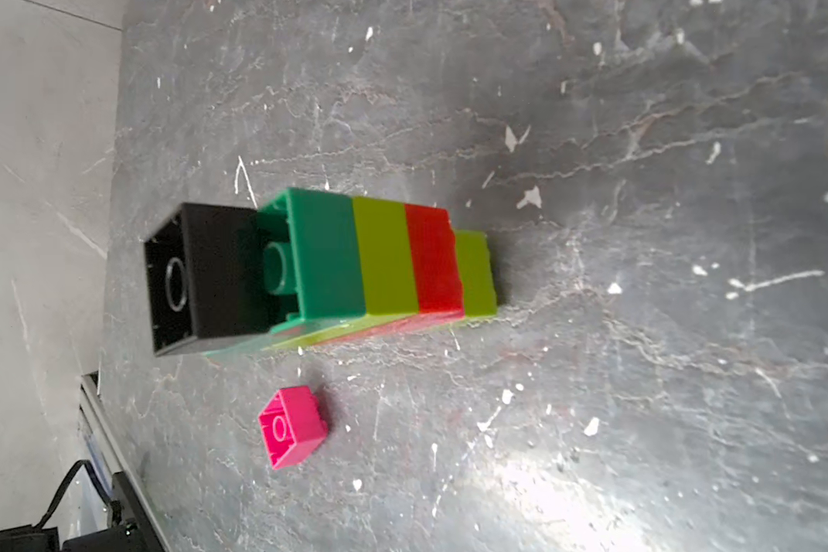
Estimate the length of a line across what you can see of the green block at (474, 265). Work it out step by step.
Actual size ≈ 3.1 cm
Edges: (470, 231), (481, 317)
Size in the image = √((481 - 470)² + (317 - 231)²) = 87 px
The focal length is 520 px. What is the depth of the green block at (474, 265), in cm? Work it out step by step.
Depth = focal length · actual size / size in the image = 520 · 3.1 / 87 = 18.5 cm
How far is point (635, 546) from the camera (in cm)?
17.0
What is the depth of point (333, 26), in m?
0.290
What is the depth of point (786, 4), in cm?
14.0
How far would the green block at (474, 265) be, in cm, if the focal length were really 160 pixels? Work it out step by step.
Depth = focal length · actual size / size in the image = 160 · 3.1 / 87 = 5.7 cm
